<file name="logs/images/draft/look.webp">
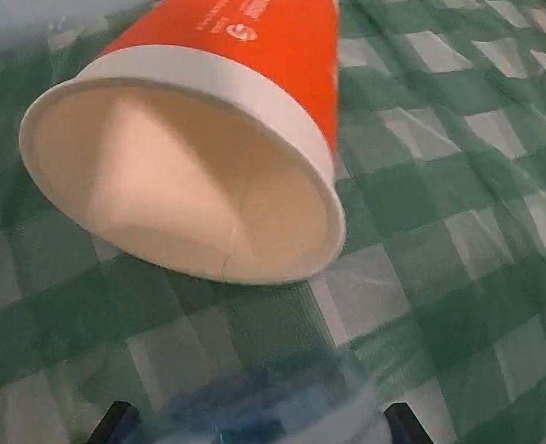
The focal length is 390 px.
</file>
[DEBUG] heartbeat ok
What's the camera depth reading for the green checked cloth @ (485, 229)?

approx. 6.6 inches

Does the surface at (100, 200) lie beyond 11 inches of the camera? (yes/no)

no

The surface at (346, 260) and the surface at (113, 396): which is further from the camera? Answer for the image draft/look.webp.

the surface at (346, 260)

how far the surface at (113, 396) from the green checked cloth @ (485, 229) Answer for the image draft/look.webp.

approx. 6.9 inches

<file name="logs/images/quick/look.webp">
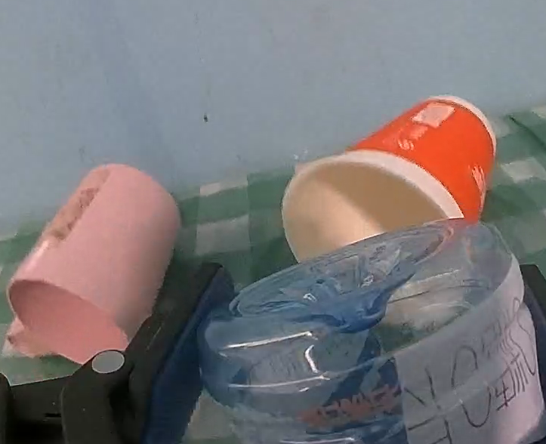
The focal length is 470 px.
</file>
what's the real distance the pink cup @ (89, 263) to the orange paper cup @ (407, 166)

approx. 5.8 inches

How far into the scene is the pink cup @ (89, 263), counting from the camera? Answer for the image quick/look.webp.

approx. 8.0 inches

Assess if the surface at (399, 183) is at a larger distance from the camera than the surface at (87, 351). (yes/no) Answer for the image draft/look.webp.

yes

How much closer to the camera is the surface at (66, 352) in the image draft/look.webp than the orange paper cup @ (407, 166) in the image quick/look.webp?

1.9 inches

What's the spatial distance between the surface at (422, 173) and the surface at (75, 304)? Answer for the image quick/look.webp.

approx. 7.7 inches

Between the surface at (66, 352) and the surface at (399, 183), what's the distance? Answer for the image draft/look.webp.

approx. 5.9 inches

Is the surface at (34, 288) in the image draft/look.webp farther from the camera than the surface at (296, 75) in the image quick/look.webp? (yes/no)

no

